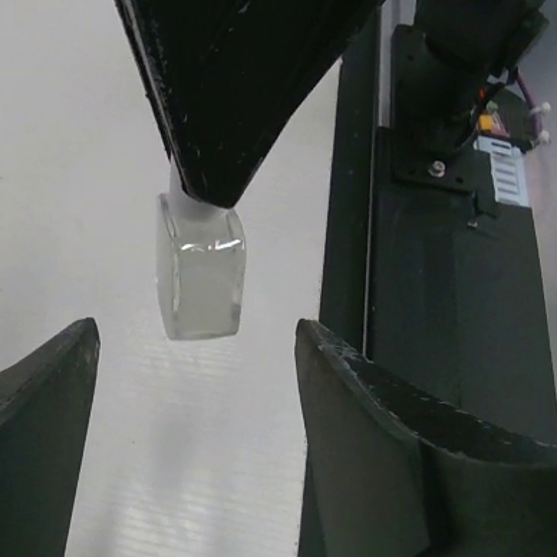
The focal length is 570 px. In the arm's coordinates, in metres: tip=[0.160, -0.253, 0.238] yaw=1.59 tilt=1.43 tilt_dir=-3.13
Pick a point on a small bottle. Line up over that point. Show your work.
Small bottle: pixel (200, 234)
Where the gripper would land: (193, 342)
Error right in the picture ≈ 0.000 m
Error up in the picture ≈ 0.019 m
Picture right, in the arm's axes = (cos(yaw), sin(yaw)) = (cos(1.59), sin(1.59)) = (-0.019, 1.000)
Picture up, in the arm's axes = (-sin(yaw), cos(yaw)) = (-1.000, -0.019)
Move = error right · picture right + error up · picture up = 0.000 · (-0.019, 1.000) + 0.019 · (-1.000, -0.019) = (-0.019, 0.000) m
New position = tip + move = (0.160, -0.253) + (-0.019, 0.000) = (0.141, -0.253) m
Length of the move = √((-0.019)² + 0.000²) = 0.019 m
Lined up to begin with (within 0.02 m)? 0.019 < 0.02, so yes
